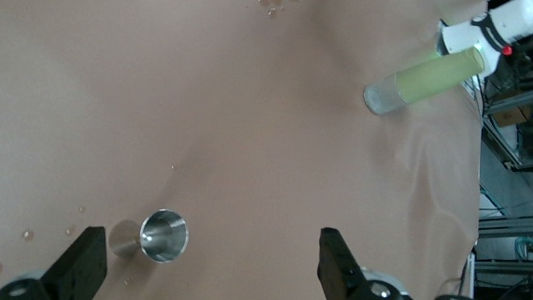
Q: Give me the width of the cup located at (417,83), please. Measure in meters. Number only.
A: 0.064
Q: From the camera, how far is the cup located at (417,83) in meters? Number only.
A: 0.708
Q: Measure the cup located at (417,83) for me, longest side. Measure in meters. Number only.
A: 0.235
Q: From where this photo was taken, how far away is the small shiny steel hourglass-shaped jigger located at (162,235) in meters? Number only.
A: 0.435
